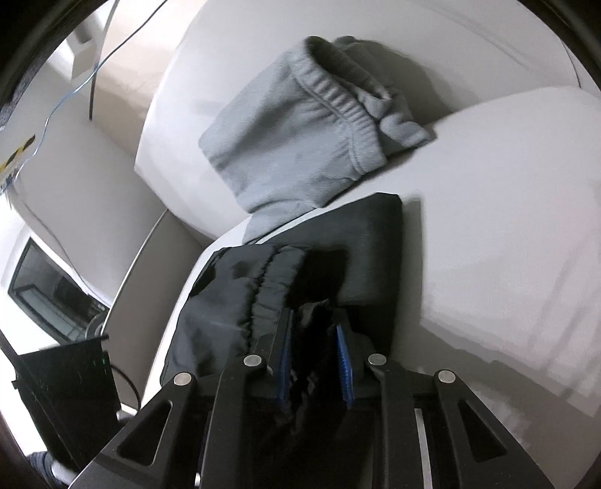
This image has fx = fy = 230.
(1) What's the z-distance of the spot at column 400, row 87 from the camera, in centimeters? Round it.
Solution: 21 centimeters
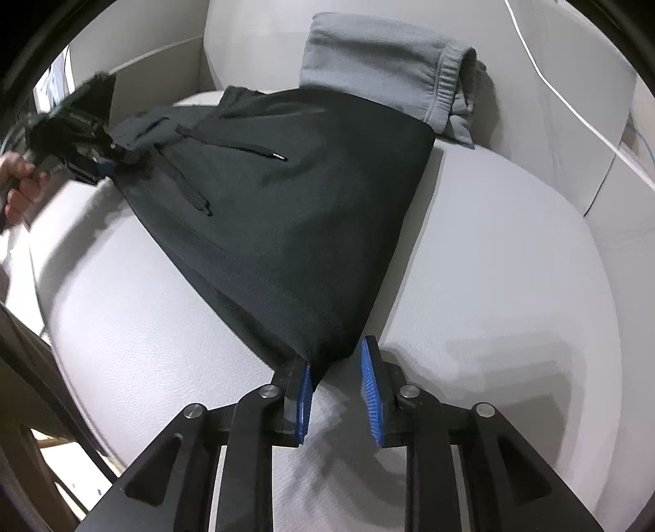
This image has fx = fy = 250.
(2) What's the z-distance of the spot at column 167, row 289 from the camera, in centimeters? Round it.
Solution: 15 centimeters
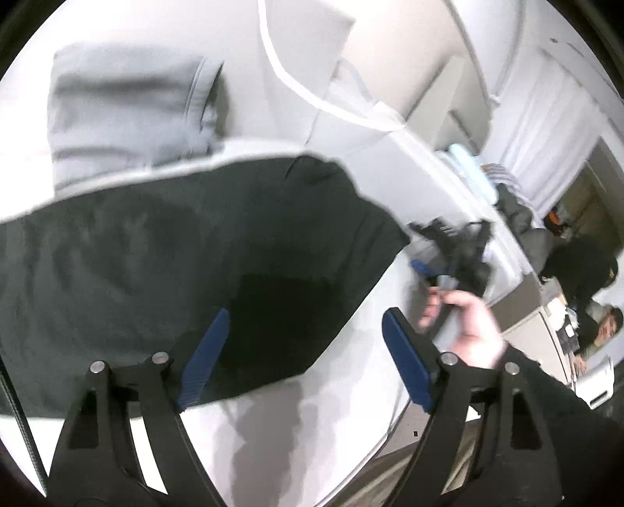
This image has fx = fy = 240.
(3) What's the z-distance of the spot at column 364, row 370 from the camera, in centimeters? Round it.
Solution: 27 centimeters
